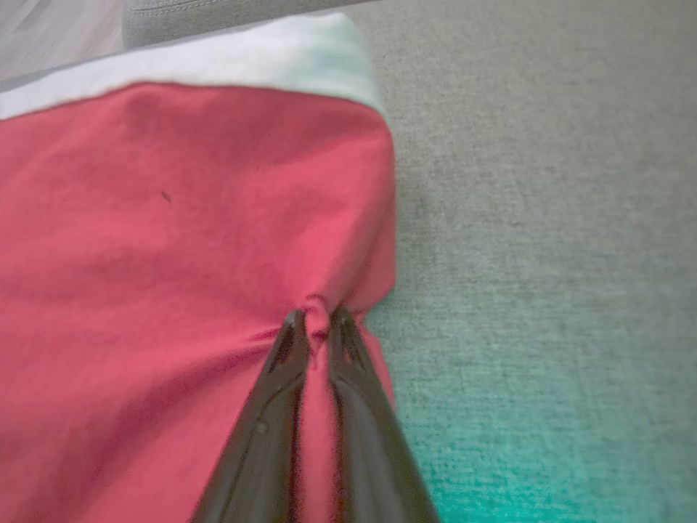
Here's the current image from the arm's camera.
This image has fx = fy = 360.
Q1. Tell me the distance from the camera to point (313, 398). Measure in centimetres. Answer in JSON.
A1. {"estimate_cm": 7.1}

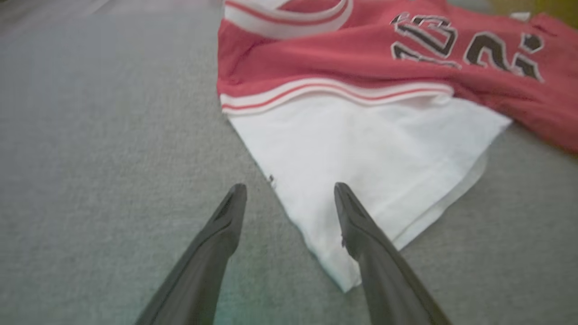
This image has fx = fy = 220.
Q2. Tell me the distance from the camera to point (172, 290). Measure in centimetres. Answer in JSON.
A2. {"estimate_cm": 5.7}

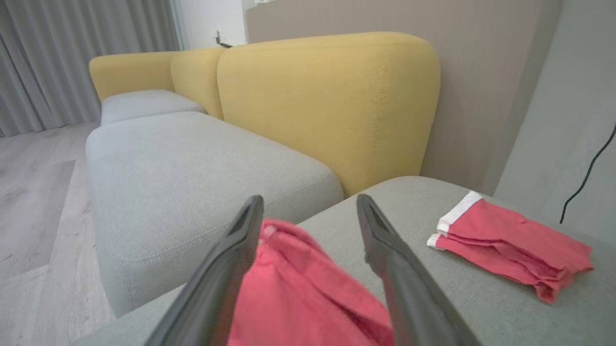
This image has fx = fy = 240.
Q3. Tell me the distance from the camera to point (499, 334). Measure in centimetres. Answer in JSON.
A3. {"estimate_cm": 22.5}

